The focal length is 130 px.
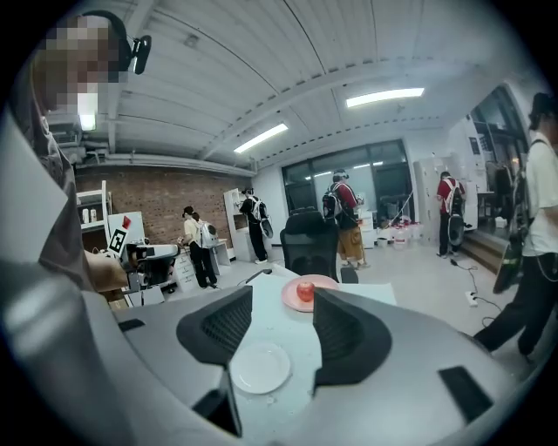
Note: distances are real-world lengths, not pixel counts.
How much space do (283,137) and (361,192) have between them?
8.087 ft

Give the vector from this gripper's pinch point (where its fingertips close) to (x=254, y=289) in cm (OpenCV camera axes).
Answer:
(-13.9, 29.7, 53.4)

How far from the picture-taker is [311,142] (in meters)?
3.272

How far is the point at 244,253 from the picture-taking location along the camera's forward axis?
3.377m

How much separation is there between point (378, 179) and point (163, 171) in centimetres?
512.2

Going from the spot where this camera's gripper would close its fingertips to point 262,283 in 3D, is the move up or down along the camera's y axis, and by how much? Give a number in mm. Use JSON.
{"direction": "down", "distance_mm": 286}

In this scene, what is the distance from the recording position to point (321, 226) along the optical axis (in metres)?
1.027

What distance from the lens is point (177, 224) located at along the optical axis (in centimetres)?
239.6

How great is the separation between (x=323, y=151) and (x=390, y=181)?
1976 mm

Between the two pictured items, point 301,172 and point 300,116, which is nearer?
point 300,116

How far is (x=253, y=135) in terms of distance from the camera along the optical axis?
2573mm

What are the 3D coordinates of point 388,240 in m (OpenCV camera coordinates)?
(2.432, 0.409, 2.521)

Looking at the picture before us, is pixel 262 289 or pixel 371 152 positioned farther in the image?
pixel 371 152

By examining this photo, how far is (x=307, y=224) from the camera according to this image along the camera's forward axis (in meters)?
1.075

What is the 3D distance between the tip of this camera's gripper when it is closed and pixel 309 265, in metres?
1.036

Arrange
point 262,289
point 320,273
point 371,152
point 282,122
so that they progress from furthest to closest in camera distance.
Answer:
point 371,152, point 282,122, point 320,273, point 262,289

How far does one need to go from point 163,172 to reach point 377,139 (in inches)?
200.20

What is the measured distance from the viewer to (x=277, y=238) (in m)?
4.294

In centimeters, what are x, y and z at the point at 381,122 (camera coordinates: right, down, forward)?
(236.5, -239.9, 222.3)

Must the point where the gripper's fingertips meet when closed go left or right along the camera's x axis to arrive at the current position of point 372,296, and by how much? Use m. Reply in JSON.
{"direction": "right", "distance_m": 0.360}

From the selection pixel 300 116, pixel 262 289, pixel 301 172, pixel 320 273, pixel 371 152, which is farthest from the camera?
pixel 301 172

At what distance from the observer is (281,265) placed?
2790 mm

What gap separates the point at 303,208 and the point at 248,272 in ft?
8.260

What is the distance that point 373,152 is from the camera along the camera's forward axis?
112.27 inches

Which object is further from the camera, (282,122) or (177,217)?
(177,217)

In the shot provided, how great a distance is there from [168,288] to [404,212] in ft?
18.379

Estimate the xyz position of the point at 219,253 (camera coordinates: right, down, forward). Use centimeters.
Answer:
(-149.9, 74.2, 293.4)
